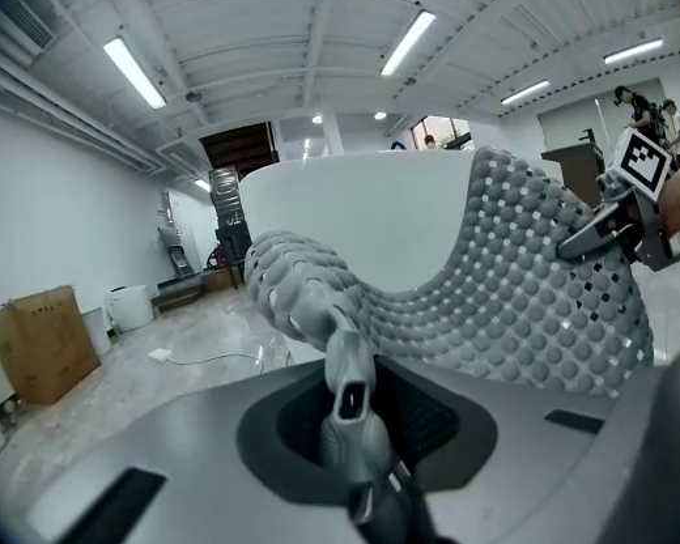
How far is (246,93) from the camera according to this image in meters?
2.15

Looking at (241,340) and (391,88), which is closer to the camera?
(241,340)

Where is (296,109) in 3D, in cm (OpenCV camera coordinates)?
(-77.8, -266.6, 264.7)

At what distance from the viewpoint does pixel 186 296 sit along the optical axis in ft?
8.25

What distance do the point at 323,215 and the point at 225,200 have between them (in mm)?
3327

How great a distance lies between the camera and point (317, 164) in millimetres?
309

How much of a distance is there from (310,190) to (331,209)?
0.05 m

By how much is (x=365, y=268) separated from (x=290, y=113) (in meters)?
3.61

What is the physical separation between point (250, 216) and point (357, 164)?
21.2 centimetres

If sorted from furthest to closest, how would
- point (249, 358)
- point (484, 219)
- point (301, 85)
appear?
1. point (301, 85)
2. point (249, 358)
3. point (484, 219)

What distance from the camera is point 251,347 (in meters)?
0.89

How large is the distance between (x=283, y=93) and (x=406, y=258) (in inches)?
140.38

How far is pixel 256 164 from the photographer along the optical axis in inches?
140.73

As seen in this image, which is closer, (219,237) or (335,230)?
(335,230)

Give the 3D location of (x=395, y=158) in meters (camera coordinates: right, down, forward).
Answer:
(0.106, -0.222, 0.341)

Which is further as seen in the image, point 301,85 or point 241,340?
point 301,85

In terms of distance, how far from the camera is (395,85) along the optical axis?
100.44 inches

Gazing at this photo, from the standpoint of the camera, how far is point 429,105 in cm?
313.0

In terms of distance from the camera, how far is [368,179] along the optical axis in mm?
335

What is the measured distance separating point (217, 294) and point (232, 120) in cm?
269.4

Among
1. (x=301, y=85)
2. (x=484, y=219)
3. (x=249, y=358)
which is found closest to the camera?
(x=484, y=219)

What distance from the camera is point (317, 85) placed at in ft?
7.75

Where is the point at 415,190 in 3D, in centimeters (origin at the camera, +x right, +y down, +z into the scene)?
(15.1, -16.7, 36.3)
